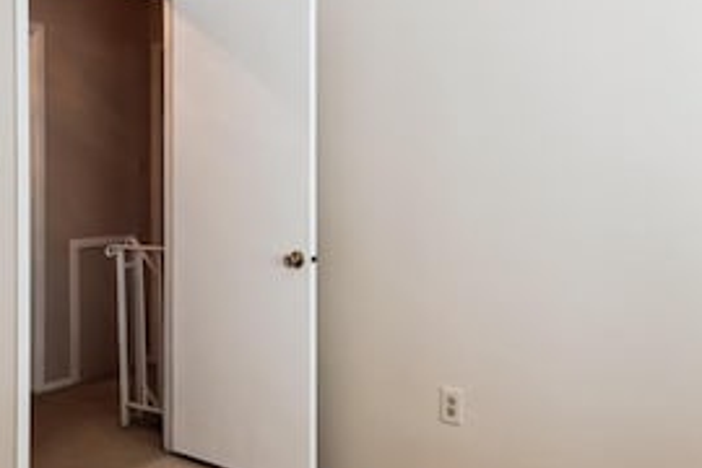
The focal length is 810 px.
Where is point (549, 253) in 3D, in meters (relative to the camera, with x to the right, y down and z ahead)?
(0.63, 0.06, 2.64)

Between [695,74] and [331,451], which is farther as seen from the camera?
[331,451]

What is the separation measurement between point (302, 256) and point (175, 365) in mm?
872

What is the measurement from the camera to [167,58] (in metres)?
3.37

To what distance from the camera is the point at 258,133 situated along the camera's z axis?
3078 millimetres

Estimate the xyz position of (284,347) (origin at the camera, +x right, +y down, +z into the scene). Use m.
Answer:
(-0.26, 0.43, 3.07)

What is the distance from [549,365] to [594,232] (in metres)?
0.45

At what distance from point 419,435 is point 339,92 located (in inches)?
51.0

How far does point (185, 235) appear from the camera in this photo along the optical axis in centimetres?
334

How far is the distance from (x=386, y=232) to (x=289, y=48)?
2.54ft

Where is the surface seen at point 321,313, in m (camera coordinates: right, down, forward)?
(-0.12, 0.31, 3.17)

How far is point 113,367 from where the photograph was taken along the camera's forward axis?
4.91 metres

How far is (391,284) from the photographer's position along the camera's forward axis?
9.79ft

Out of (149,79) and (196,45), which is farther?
(149,79)

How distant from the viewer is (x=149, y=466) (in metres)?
3.35

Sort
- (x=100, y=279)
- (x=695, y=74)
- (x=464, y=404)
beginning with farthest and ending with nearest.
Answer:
(x=100, y=279) > (x=464, y=404) > (x=695, y=74)

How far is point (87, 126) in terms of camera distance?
15.4ft

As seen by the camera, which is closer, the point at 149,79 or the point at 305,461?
the point at 305,461

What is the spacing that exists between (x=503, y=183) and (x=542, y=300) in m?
0.40

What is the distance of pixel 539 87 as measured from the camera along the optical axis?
2617 mm

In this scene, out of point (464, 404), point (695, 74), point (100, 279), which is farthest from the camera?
point (100, 279)

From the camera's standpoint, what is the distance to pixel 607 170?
2.52 m

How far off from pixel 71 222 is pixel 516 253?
2923 mm
